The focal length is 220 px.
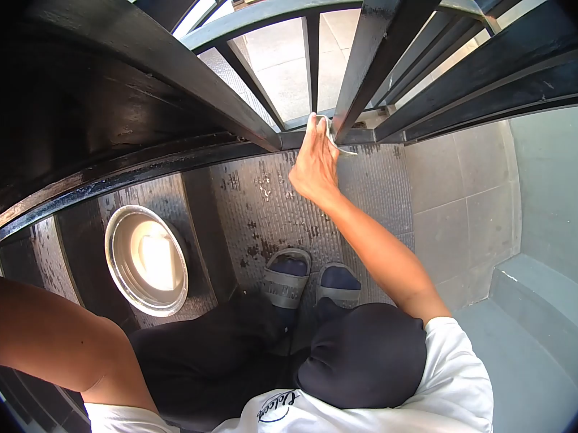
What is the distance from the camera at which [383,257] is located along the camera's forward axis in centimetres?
31.8

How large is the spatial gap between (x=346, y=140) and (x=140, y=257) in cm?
52.3

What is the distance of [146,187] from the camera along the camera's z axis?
0.416 m

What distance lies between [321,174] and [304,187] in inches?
1.43

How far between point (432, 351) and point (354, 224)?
0.224 m

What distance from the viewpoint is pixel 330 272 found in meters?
0.548

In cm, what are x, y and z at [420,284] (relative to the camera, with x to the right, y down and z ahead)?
(20.1, 10.2, 28.5)

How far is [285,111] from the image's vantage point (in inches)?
33.59

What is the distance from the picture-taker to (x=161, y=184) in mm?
411

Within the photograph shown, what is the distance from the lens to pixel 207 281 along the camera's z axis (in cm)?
43.8

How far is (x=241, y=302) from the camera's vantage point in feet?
1.562

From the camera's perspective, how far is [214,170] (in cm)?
56.4

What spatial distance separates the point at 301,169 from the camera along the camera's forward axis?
381 millimetres

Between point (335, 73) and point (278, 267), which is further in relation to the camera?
point (335, 73)

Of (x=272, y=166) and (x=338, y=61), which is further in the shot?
(x=338, y=61)

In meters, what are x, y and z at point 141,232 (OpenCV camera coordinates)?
(-0.313, 0.032, 0.397)

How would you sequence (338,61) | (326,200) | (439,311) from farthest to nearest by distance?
(338,61)
(326,200)
(439,311)

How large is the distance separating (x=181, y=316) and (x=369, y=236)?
18.31 inches

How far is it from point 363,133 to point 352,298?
0.415m

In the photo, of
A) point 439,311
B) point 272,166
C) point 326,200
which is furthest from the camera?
point 272,166

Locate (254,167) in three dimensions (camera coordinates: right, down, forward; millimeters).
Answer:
(-88, -124, 555)

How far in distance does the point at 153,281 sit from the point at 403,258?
0.474 metres
